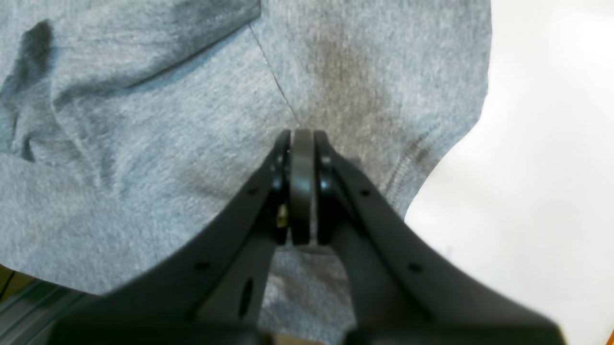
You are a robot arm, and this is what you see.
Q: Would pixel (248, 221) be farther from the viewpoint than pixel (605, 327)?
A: no
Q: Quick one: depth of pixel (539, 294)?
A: ~7.8 inches
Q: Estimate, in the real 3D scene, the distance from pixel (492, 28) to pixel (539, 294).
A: ~7.7 inches
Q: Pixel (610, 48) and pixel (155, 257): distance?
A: ~13.3 inches
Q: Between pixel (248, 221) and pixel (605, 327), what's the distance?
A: ~12.0 inches
